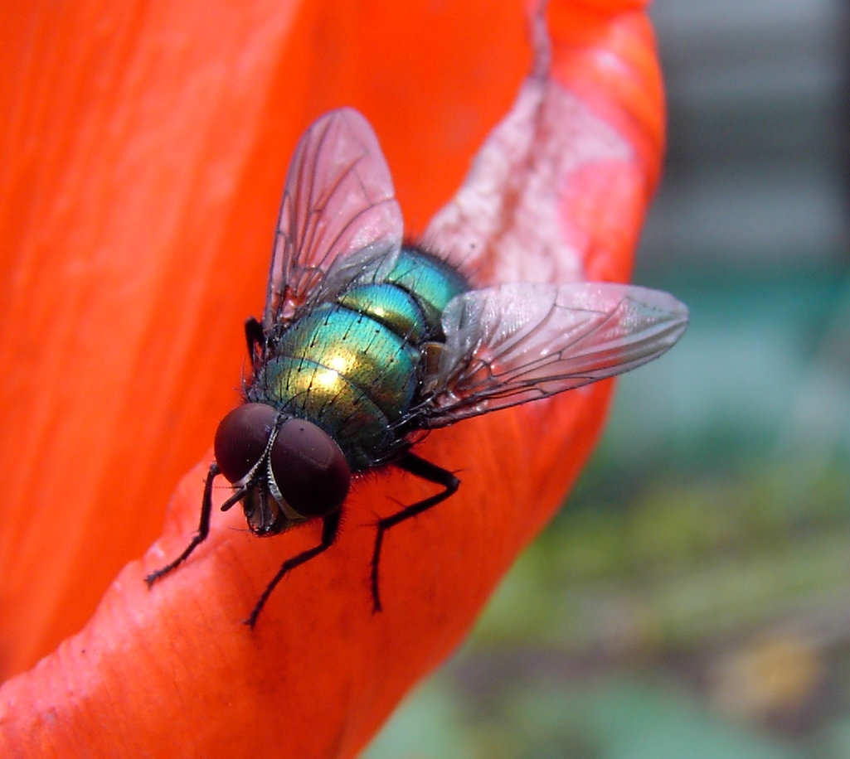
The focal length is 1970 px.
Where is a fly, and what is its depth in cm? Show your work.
Pixel: (393, 350)
Endpoints: (146, 580), (656, 291)
Size in the image = sqrt((656 - 146)**2 + (580 - 291)**2) = 586 px
True size ~ 1.3 cm
Depth = focal length * true size / size in the image = 1970 * 1.3 / 586 = 4.4 cm
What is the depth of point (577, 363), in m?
0.042
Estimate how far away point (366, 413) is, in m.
0.041
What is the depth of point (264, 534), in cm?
3.8
